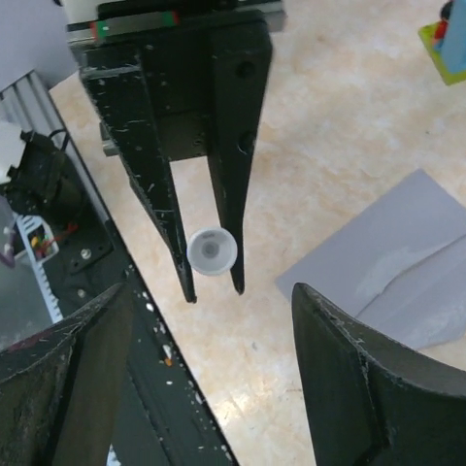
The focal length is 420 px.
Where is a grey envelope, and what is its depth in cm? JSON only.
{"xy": [403, 267], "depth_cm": 46.4}
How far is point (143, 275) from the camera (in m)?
0.547
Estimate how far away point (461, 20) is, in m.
0.453
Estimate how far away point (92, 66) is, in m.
0.140
